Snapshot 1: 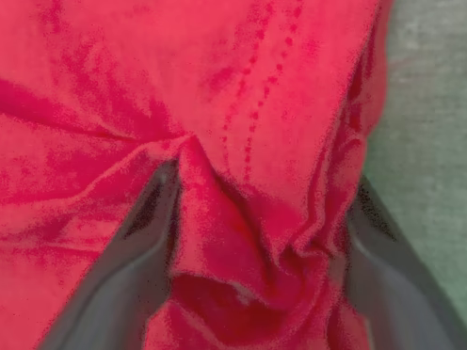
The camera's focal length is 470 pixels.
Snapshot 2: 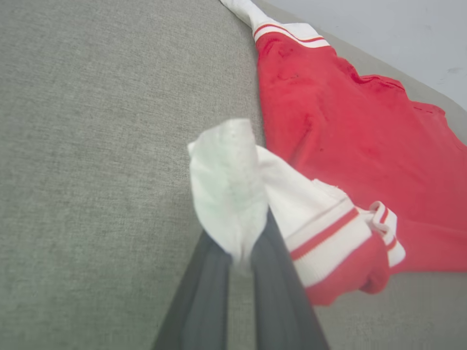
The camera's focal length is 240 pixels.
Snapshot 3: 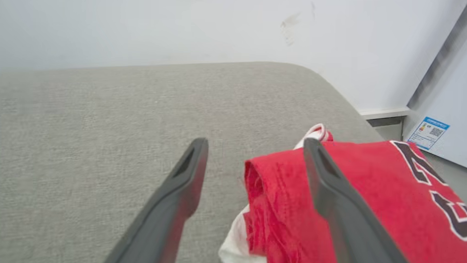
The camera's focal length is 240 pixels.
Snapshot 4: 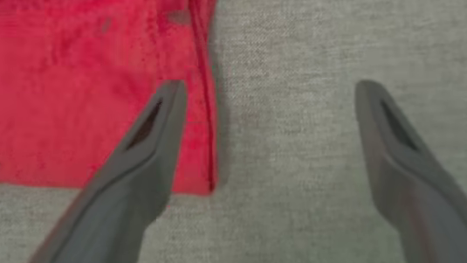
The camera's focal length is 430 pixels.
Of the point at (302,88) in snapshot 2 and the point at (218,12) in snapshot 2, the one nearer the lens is the point at (302,88) in snapshot 2.
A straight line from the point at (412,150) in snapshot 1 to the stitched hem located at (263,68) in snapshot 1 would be 3.4 cm long.
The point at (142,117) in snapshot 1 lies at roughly 9.9 cm from the camera.
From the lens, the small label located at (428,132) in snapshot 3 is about 71.5 cm away.
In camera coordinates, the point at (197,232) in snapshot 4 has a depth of 15.0 cm.
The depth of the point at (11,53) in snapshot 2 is 16.2 cm.
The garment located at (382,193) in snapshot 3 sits 15.7 cm from the camera.
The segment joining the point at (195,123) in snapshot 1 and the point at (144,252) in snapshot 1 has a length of 2.7 cm.
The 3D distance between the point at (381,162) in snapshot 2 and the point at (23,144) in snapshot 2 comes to 30.2 cm.
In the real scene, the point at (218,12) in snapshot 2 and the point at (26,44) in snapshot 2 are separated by 19.6 cm, point to point.
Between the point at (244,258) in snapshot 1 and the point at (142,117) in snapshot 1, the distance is 3.7 cm.
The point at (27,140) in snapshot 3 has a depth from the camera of 23.0 cm.
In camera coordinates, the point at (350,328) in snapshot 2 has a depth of 17.2 cm.
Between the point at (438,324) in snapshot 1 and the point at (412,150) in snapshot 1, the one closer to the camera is the point at (438,324) in snapshot 1.
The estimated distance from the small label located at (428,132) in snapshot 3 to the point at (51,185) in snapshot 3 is 92.6 cm.
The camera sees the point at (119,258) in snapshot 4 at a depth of 7.3 cm.
